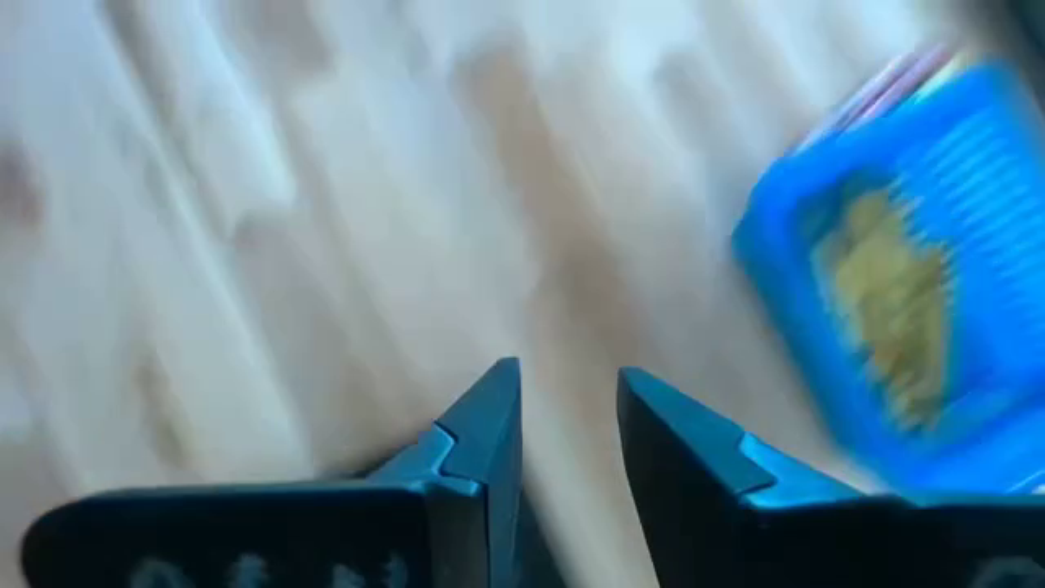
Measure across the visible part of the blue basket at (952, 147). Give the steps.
Actual span ≈ 15.1 cm
Edges: (889, 115), (889, 481)
Apparent span = 481 - 115 = 366 px
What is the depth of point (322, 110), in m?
0.25
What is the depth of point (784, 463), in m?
0.07
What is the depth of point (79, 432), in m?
0.22
